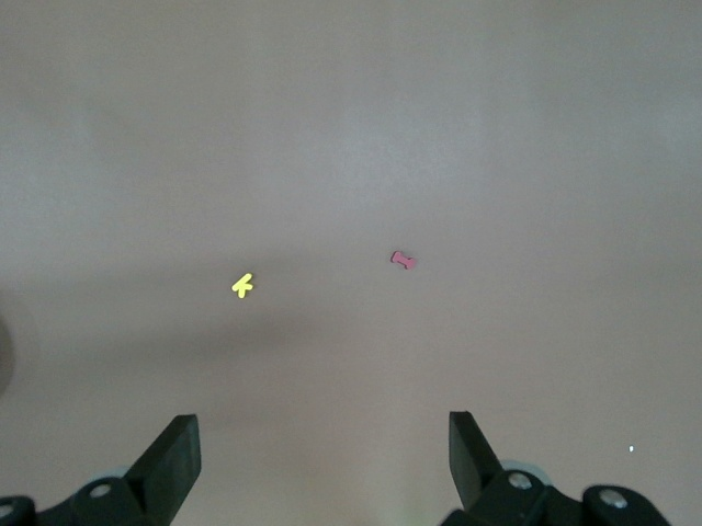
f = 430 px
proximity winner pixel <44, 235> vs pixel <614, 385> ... pixel <44, 235>
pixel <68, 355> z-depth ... 61.4 centimetres
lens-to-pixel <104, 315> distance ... 60.8 centimetres
